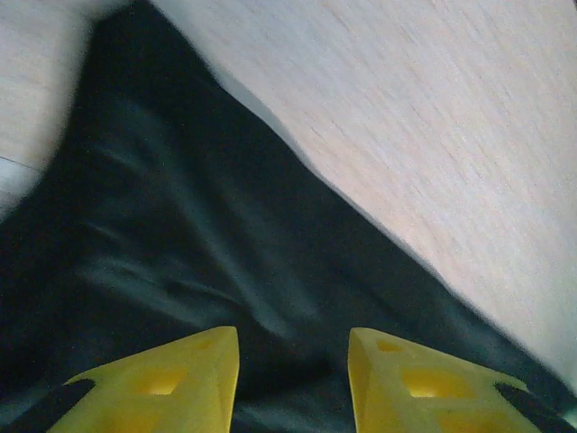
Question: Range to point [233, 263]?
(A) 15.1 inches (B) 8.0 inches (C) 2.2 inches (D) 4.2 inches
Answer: B

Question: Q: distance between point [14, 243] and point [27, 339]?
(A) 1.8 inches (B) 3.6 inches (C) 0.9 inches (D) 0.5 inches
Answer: A

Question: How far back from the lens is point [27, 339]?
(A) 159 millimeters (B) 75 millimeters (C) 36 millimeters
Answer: A

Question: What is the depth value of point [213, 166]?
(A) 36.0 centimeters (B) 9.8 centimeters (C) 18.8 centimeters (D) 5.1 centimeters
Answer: C

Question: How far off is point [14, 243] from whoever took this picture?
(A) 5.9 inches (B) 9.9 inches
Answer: A

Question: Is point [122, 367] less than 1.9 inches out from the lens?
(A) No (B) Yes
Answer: A

